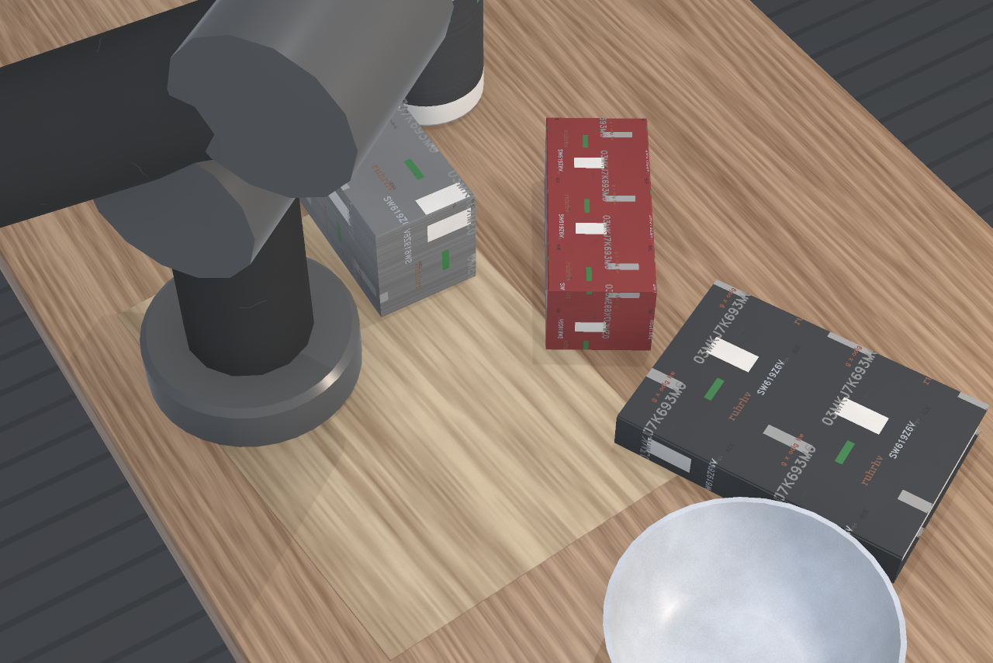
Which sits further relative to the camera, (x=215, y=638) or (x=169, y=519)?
(x=215, y=638)

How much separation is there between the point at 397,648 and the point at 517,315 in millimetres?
232

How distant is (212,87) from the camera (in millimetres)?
815

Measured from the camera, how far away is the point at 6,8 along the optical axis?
1.267m

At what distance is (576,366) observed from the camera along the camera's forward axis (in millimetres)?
1072

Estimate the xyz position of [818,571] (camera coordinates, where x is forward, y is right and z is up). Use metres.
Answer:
(0.960, 0.168, -0.125)

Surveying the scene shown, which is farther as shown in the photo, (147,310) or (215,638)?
(215,638)

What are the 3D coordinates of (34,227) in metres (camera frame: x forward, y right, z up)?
(1.140, -0.286, 0.065)

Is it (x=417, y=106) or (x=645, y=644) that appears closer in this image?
(x=645, y=644)

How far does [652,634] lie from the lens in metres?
0.949

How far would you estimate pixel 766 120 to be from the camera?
120.0 centimetres

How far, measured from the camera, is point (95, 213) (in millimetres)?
1147

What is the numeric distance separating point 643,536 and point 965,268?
310 millimetres

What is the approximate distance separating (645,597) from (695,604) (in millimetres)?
32

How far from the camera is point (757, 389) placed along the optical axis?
1.030 metres

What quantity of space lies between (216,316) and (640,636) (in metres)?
0.281

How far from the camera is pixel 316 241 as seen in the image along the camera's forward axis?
1.132 meters
